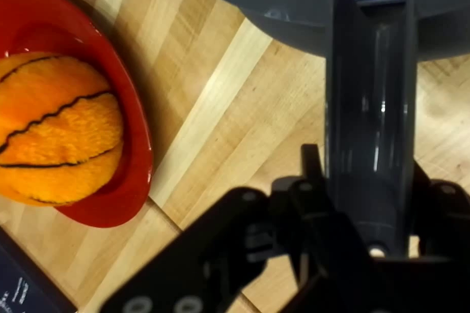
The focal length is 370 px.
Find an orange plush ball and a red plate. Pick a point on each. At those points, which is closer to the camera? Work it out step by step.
Orange plush ball: at (42, 120), depth ≈ 29.0 cm
Red plate: at (31, 22), depth ≈ 36.2 cm
Comparison: 29.0 < 36.2
Closer to the camera: orange plush ball
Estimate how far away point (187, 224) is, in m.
0.385
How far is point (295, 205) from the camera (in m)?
0.114
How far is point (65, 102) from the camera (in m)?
0.299
